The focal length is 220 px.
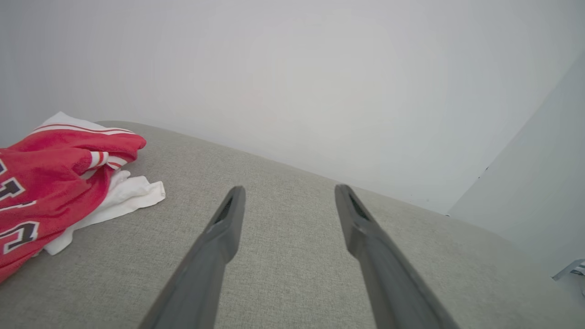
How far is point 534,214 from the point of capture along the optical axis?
2.843 feet

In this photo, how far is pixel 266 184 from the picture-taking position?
1.251 feet

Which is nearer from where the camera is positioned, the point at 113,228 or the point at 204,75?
the point at 113,228

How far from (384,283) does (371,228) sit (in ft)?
0.059

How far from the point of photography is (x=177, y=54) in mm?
505

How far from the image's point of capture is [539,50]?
53.5cm

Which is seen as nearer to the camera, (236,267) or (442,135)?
(236,267)

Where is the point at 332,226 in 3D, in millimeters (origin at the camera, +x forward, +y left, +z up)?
(340, -63, -103)

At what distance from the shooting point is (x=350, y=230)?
3.16 inches

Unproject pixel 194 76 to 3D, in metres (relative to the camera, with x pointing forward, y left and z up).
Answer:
(0.528, 0.228, 0.195)

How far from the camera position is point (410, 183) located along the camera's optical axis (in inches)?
28.23

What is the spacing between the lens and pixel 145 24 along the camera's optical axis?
473 millimetres

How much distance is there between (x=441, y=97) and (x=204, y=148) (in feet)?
1.962

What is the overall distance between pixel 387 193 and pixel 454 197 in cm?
24.3

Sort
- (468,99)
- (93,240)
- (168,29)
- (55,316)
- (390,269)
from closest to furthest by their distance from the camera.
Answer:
(390,269), (55,316), (93,240), (168,29), (468,99)

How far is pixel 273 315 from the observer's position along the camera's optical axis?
0.209 meters

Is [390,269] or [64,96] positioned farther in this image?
[64,96]

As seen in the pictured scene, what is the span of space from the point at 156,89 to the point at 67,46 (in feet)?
0.689

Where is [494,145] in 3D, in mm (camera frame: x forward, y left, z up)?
(664, -618, 40)

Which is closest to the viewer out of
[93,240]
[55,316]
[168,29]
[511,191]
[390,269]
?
[390,269]

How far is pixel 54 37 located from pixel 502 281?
1025 mm

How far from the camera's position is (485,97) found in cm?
59.1

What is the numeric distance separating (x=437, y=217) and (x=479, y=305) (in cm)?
22.1
